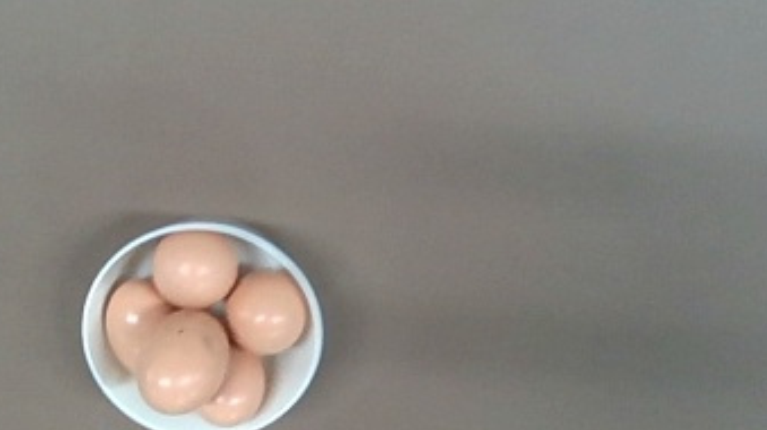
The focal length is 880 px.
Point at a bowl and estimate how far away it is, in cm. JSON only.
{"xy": [290, 370], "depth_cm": 45.6}
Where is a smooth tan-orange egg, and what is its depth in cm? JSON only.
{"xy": [265, 308], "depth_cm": 42.6}
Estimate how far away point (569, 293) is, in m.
0.475
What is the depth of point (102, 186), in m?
0.456
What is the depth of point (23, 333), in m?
0.485
